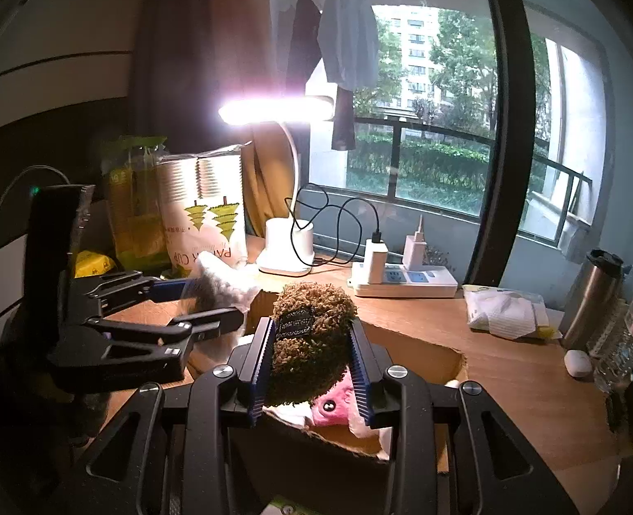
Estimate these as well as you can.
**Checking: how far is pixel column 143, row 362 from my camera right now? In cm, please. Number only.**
9.5

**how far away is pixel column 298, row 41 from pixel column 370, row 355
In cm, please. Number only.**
58.5

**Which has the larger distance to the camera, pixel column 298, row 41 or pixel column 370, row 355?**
pixel column 298, row 41

